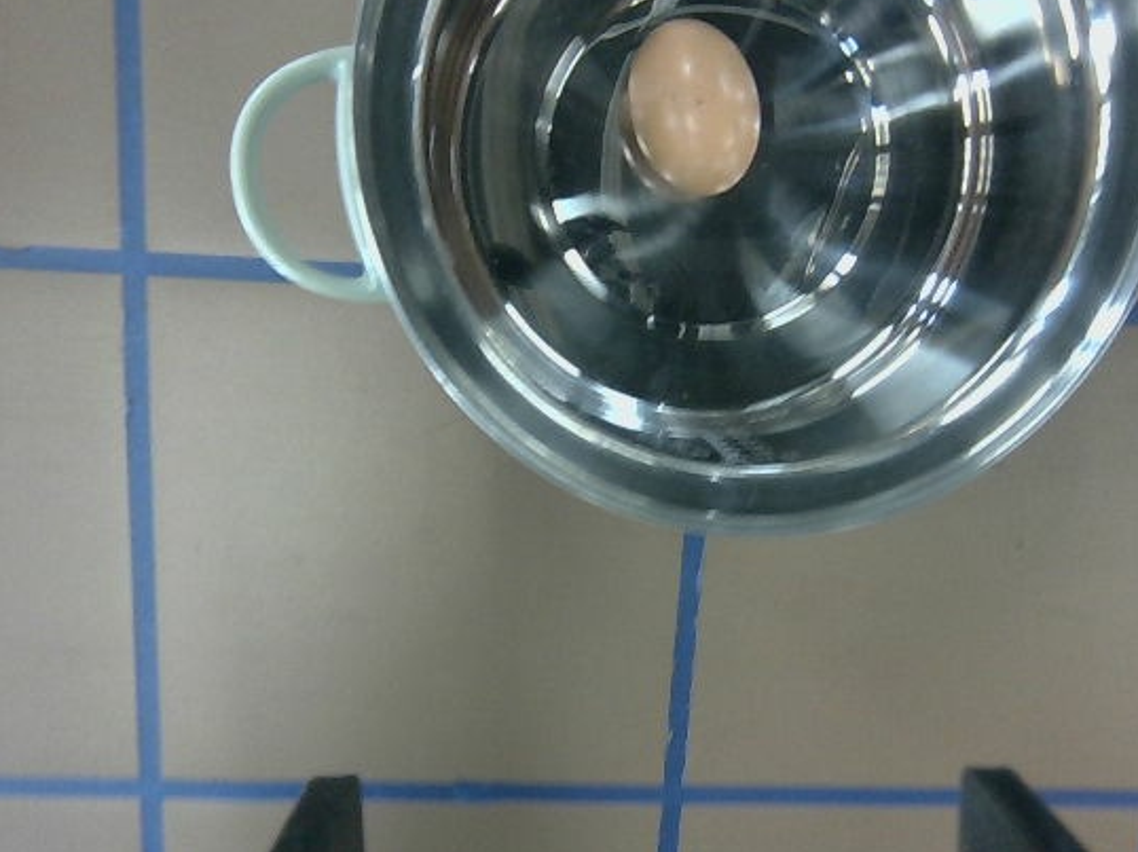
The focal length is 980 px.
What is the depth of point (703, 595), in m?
0.44
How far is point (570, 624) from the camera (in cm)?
43.6
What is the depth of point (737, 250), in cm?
36.8
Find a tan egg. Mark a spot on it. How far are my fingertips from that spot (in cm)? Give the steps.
Where the fingertips would meet: pixel (652, 794), depth ≈ 16.0 cm
Tan egg: pixel (690, 81), depth ≈ 32.0 cm
Ahead = object depth − fingertip depth = 32.0 − 16.0 = 16.0 cm
Right of the fingertips ≈ 2.4 cm
Down from the fingertips ≈ -17.5 cm
Total distance = √(ahead² + right² + down²) = √(16.0² + 2.4² + (-17.5)²) = 23.8 cm
